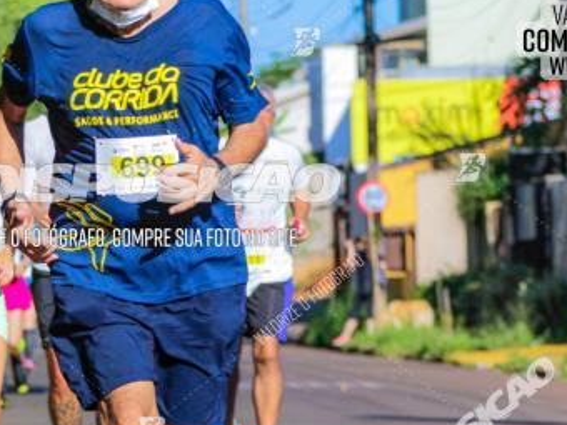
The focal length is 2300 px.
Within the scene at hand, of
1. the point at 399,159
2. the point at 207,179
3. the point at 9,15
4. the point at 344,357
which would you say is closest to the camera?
the point at 207,179

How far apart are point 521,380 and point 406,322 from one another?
14.6 metres

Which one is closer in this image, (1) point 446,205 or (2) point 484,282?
(2) point 484,282

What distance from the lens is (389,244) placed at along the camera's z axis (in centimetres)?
5369

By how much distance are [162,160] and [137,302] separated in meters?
0.42

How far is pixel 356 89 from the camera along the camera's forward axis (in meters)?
64.4

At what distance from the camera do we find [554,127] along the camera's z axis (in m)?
40.8

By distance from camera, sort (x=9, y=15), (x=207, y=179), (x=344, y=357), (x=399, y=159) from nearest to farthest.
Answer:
(x=207, y=179), (x=344, y=357), (x=9, y=15), (x=399, y=159)

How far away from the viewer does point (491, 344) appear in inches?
1310

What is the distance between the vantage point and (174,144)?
6.41 metres

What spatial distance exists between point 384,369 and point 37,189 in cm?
2342

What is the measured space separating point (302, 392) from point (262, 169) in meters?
11.2

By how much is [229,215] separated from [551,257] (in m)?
33.8

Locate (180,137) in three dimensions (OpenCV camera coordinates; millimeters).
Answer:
(-291, -213, 6514)

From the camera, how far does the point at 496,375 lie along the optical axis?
1086 inches

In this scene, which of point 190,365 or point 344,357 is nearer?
point 190,365

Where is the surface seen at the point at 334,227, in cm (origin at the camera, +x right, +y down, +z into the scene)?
(128, 38, 5807)

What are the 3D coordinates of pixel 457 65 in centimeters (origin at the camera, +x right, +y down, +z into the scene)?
(483, -408, 6430)

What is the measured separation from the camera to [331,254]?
206 ft

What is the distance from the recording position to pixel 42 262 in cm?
659

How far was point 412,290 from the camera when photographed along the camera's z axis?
50210 millimetres

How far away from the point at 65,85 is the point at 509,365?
22.6 metres

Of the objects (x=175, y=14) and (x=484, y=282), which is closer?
(x=175, y=14)
